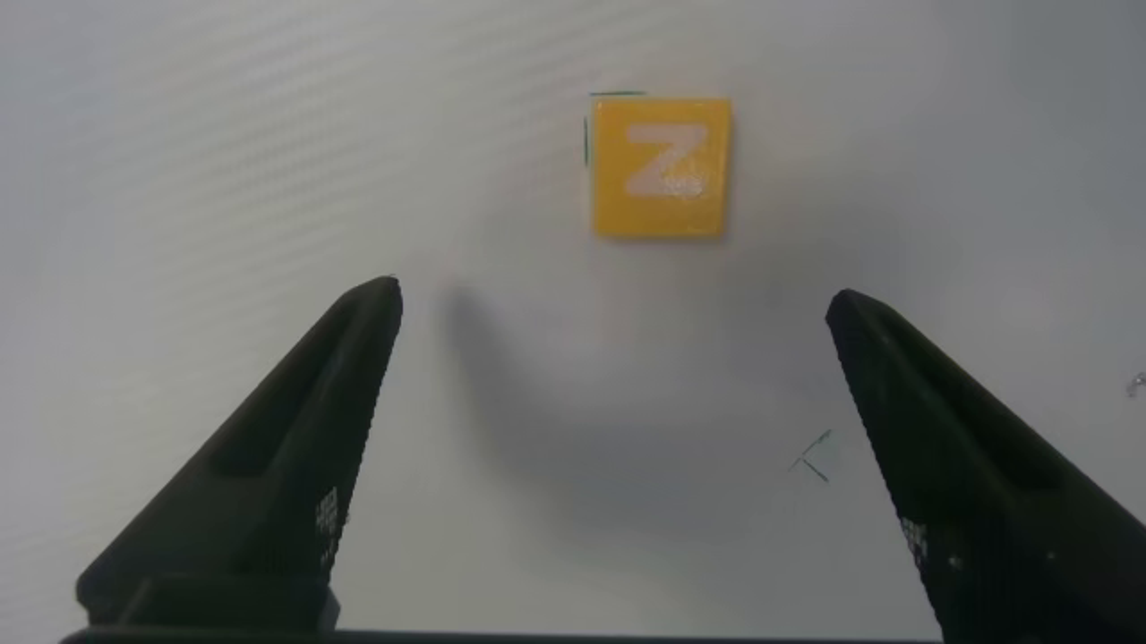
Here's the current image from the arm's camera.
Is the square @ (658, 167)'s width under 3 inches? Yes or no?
yes
